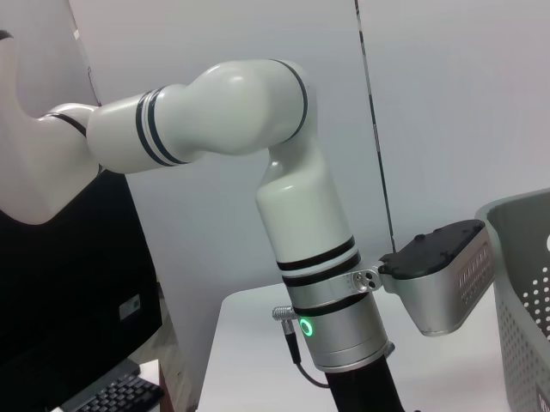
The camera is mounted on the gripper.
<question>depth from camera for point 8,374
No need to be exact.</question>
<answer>Roughly 76 centimeters</answer>
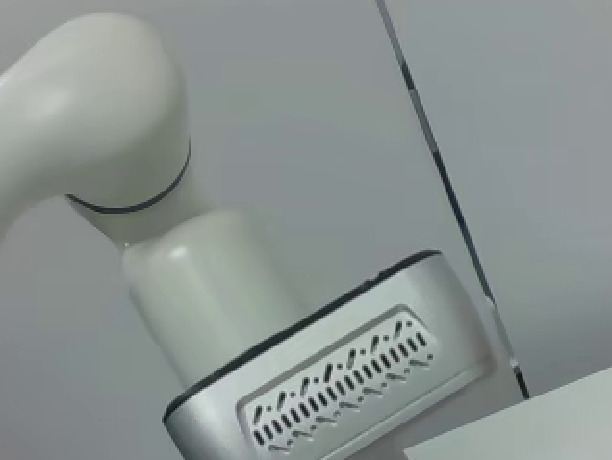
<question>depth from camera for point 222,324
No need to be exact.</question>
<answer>Roughly 43 centimeters</answer>
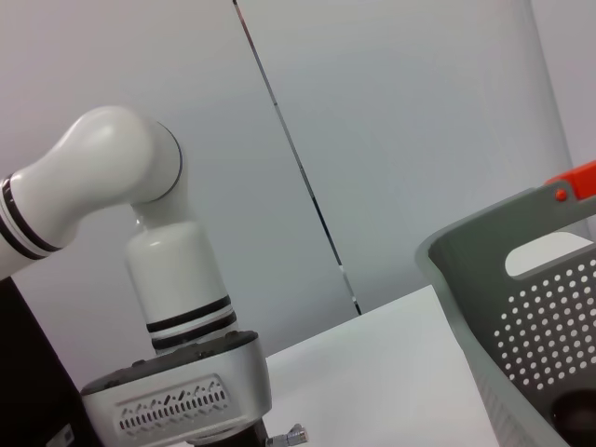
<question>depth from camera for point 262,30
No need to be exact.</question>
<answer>Roughly 69 centimeters</answer>
